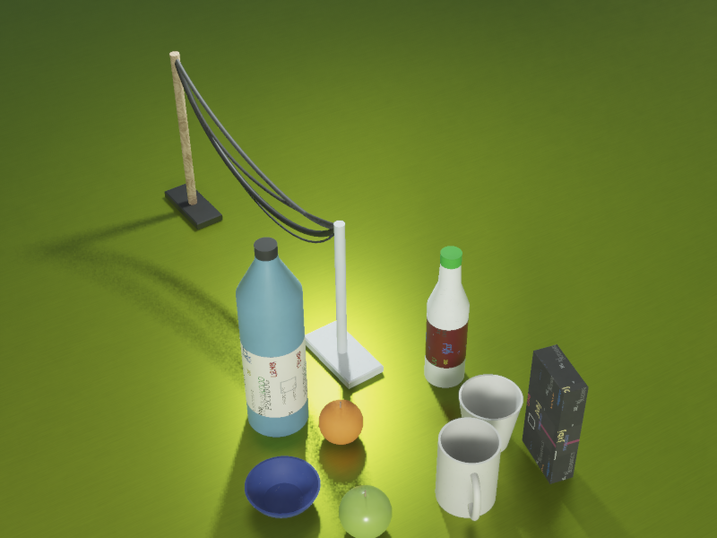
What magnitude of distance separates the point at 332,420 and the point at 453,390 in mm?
213

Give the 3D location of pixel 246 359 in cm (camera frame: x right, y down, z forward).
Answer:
(-15.0, 12.1, 150.6)

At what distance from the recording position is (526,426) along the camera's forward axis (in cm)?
154.4

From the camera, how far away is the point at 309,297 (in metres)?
1.81

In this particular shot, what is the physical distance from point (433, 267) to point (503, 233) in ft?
0.51

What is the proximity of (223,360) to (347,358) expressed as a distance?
0.19 meters

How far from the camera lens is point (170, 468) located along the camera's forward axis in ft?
5.04

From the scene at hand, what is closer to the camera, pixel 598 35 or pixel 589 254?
pixel 589 254

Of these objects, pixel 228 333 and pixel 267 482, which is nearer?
pixel 267 482

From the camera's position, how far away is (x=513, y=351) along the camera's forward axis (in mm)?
1712

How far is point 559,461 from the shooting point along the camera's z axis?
58.50 inches

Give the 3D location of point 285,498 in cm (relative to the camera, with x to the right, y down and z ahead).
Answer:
(-9.7, 30.5, 149.1)

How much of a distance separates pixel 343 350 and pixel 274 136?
64.7 centimetres

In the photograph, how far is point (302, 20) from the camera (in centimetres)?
257.3

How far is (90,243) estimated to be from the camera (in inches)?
75.94

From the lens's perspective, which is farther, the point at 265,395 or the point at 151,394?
the point at 151,394

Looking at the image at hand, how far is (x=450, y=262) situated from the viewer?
4.994 ft
